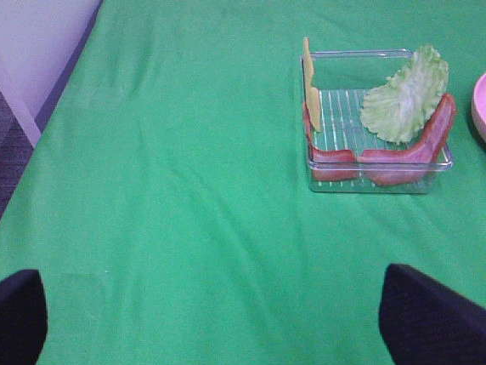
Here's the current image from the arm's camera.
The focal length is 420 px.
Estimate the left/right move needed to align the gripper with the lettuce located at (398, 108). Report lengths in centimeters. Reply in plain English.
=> Measured left/right from the fingertips, the lettuce located at (398, 108) sits 22 centimeters to the right.
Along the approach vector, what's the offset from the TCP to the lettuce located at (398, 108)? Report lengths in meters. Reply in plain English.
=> Along the tool axis, the lettuce located at (398, 108) sits beyond the tool tip by 0.38 meters.
